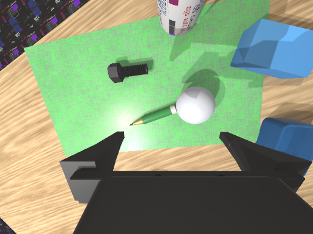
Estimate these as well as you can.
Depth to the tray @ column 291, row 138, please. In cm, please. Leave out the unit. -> 23.9
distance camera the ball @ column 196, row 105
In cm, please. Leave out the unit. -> 17.8
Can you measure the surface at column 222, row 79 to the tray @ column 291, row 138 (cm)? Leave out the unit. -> 19.0
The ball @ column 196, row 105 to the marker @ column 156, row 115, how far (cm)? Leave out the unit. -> 8.7
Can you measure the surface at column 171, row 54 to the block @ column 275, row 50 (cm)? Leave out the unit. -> 15.5
